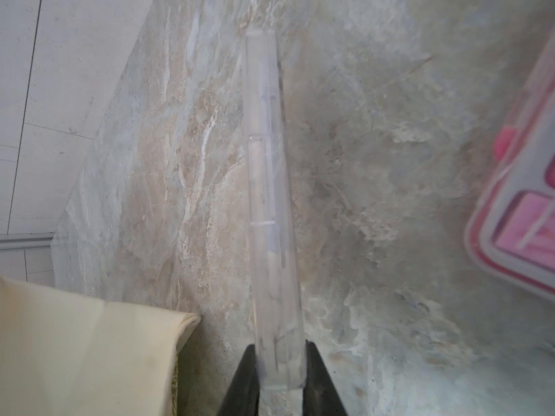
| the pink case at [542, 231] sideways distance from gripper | 3.5 in right |
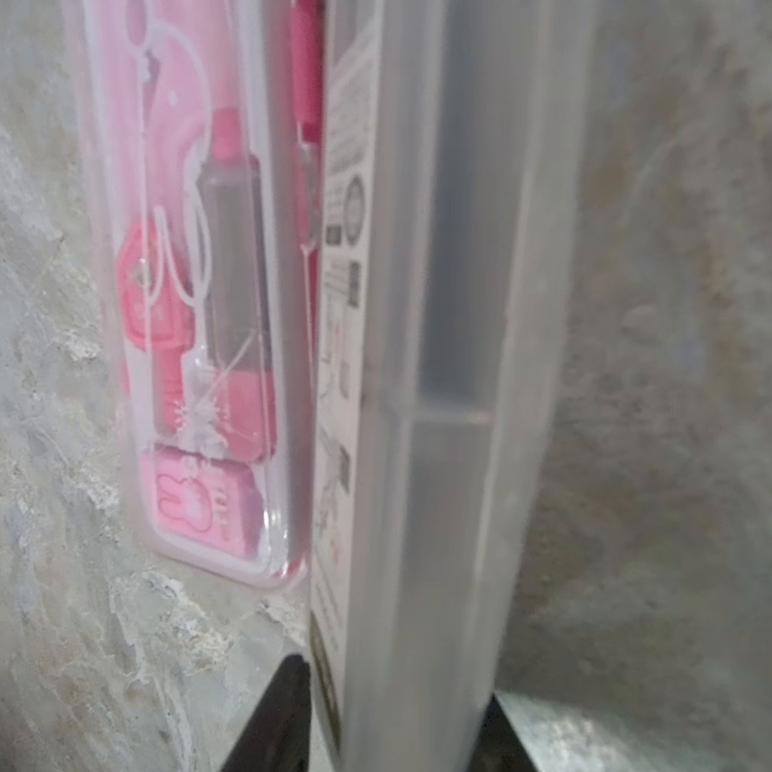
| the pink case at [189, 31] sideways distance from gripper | 1.3 in left |
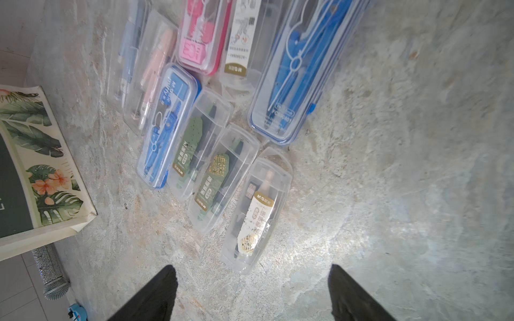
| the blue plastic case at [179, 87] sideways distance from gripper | 3.3 in left |
